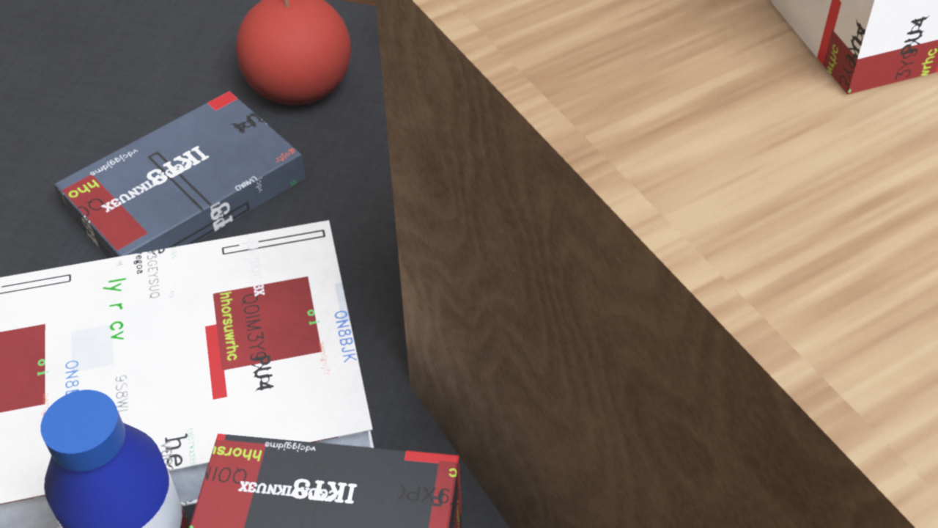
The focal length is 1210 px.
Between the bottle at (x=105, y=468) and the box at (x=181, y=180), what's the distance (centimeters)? 27.0 cm.
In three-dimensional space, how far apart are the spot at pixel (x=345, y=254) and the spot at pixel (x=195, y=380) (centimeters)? 13.4 cm.
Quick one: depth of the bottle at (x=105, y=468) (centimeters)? 47.9 cm.
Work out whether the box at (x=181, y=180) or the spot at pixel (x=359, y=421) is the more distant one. The box at (x=181, y=180).
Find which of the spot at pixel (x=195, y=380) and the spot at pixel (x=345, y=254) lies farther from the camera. The spot at pixel (x=345, y=254).
